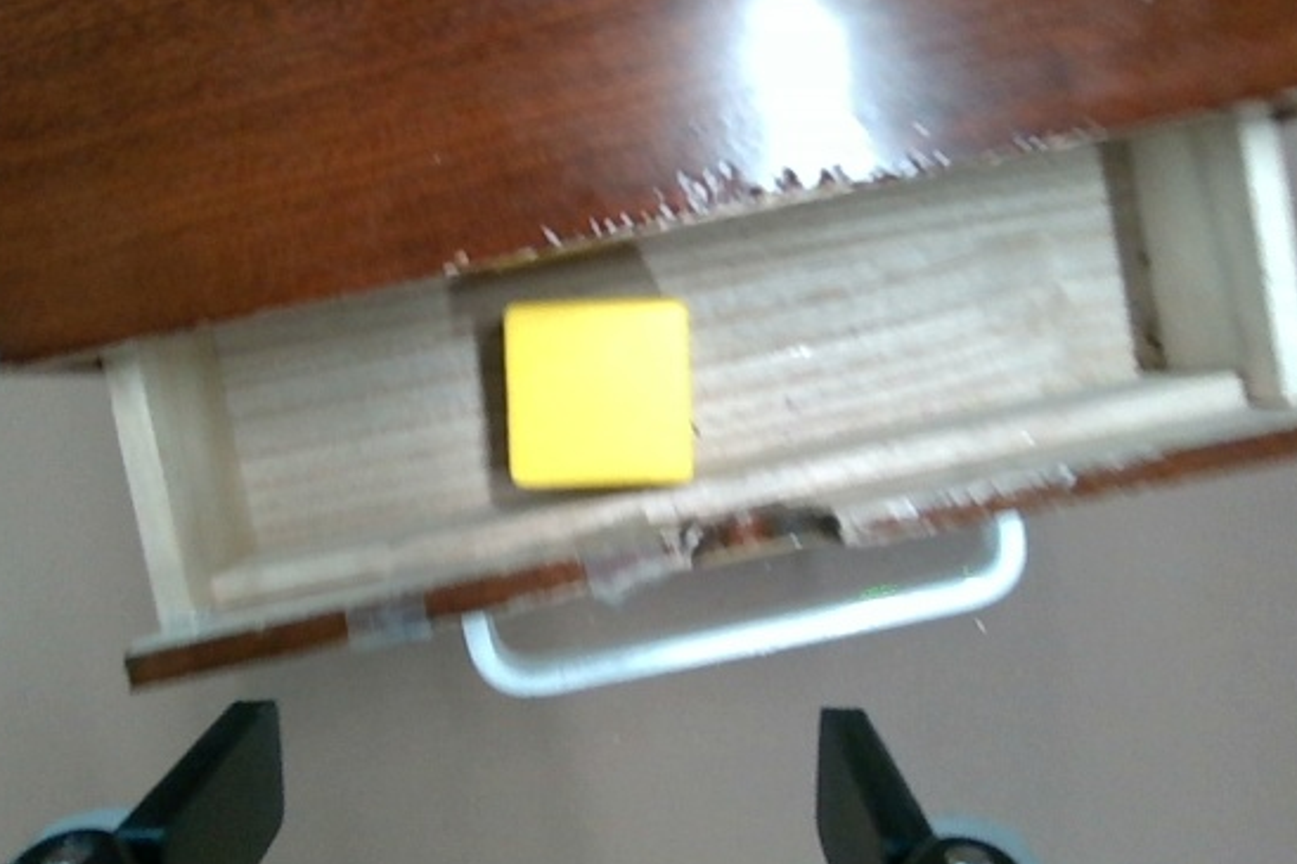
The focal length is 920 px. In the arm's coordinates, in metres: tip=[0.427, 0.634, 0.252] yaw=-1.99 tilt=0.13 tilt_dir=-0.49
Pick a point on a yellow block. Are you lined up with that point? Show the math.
Yellow block: pixel (599, 368)
Where the gripper would land: (568, 657)
Offset right in the picture ≈ 0.008 m
Offset up in the picture ≈ 0.069 m
Picture right, in the arm's axes = (cos(yaw), sin(yaw)) = (cos(-1.99), sin(-1.99)) = (-0.407, -0.913)
Picture up, in the arm's axes = (-sin(yaw), cos(yaw)) = (0.913, -0.407)
Move = offset right × picture right + offset up × picture up = 0.008 × (-0.407, -0.913) + 0.069 × (0.913, -0.407) = (0.060, -0.035) m
Goal = tip + move = (0.427, 0.634) + (0.060, -0.035) = (0.487, 0.599) m
Distance to move = √(0.060² + (-0.035)²) = 0.069 m
Lined up (within 0.02 m)? 0.069 ≥ 0.02, so no
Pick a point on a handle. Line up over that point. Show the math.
Handle: pixel (521, 675)
Where the gripper would land: (568, 657)
Offset right in the picture ≈ -0.016 m
Offset up in the picture ≈ -0.019 m
Picture right, in the arm's axes = (cos(yaw), sin(yaw)) = (cos(-1.99), sin(-1.99)) = (-0.407, -0.913)
Picture up, in the arm's axes = (-sin(yaw), cos(yaw)) = (0.913, -0.407)
Move = offset right × picture right + offset up × picture up = -0.016 × (-0.407, -0.913) + (-0.019) × (0.913, -0.407) = (-0.011, 0.022) m
Goal = tip + move = (0.427, 0.634) + (-0.011, 0.022) = (0.416, 0.656) m
Distance to move = √((-0.011)² + 0.022²) = 0.025 m
Lined up to begin with (within 0.02 m)? 0.025 ≥ 0.02, so no
